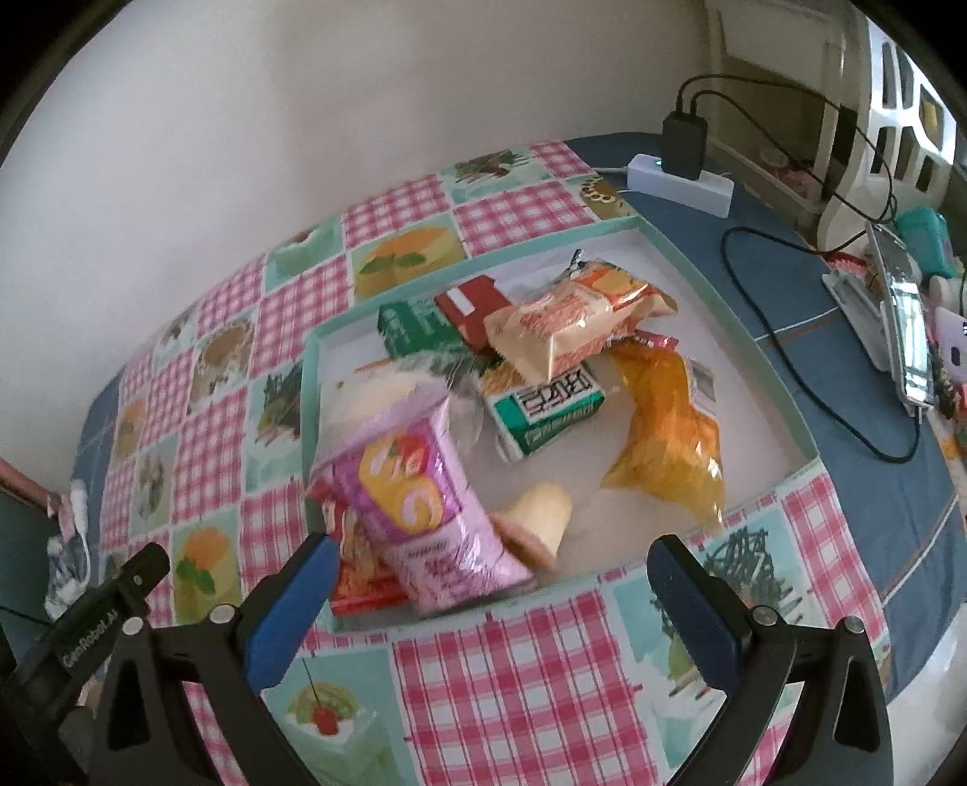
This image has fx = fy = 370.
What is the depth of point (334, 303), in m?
0.32
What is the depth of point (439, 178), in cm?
36.5
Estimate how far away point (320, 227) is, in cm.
37.4
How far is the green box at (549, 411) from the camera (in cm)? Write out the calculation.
Physical span ≈ 6.0 cm
Opposite edges: (498, 429), (604, 393)
Span in the image = √((604 − 498)² + (429 − 393)²) = 112 px
Depth = focal length × physical span / span in the image = 370 × 6.0 / 112 = 19.8 cm
